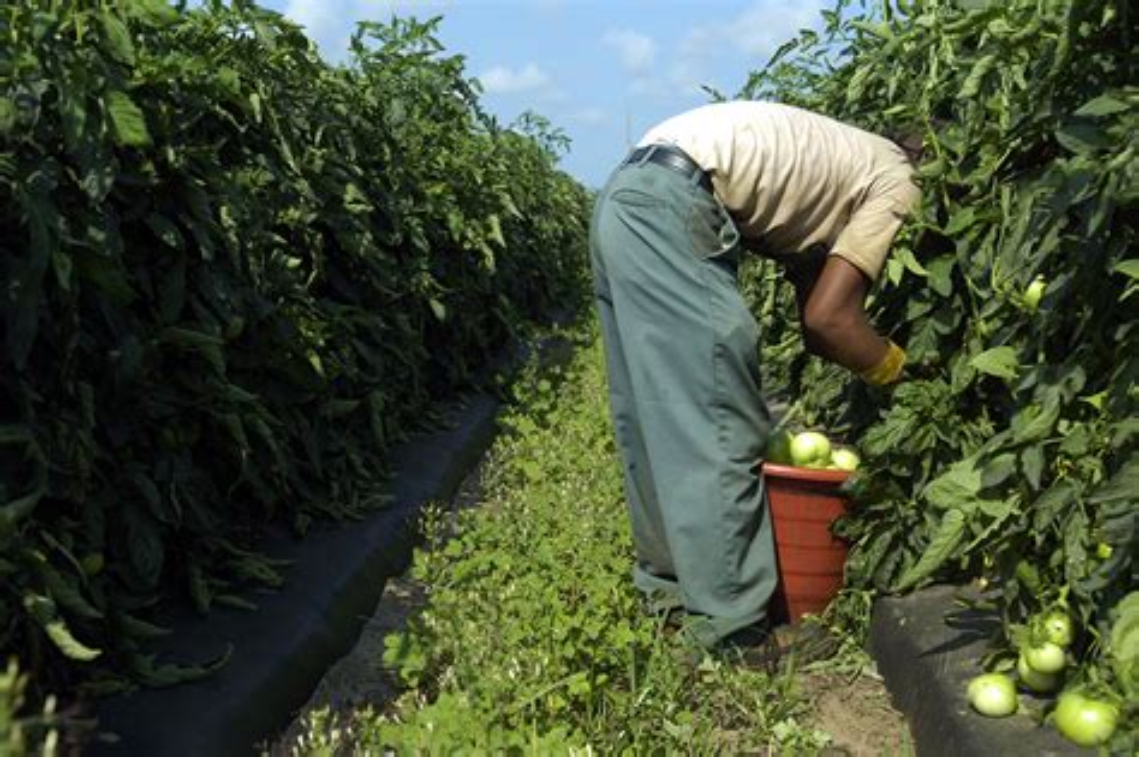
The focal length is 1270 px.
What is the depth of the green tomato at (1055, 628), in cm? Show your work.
Edge pixels: (1057, 610), (1057, 645)
Real size ~ 7.0 cm
Apparent size = 645 - 610 = 35 px
Depth = focal length * real size / apparent size = 1270 * 7.0 / 35 = 254.0 cm
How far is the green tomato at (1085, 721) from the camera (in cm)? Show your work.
Edge pixels: (1052, 716), (1120, 716)
Real size ~ 12.9 cm
Apparent size = 1120 - 1052 = 68 px
Depth = focal length * real size / apparent size = 1270 * 12.9 / 68 = 240.9 cm
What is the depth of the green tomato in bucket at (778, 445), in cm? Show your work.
Edge pixels: (778, 429), (778, 464)
Real size ~ 10.5 cm
Apparent size = 464 - 429 = 35 px
Depth = focal length * real size / apparent size = 1270 * 10.5 / 35 = 381.0 cm
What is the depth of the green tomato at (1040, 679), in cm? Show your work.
Edge pixels: (1015, 665), (1058, 688)
Real size ~ 10.2 cm
Apparent size = sqrt((1058 - 1015)**2 + (688 - 665)**2) = 49 px
Depth = focal length * real size / apparent size = 1270 * 10.2 / 49 = 264.4 cm
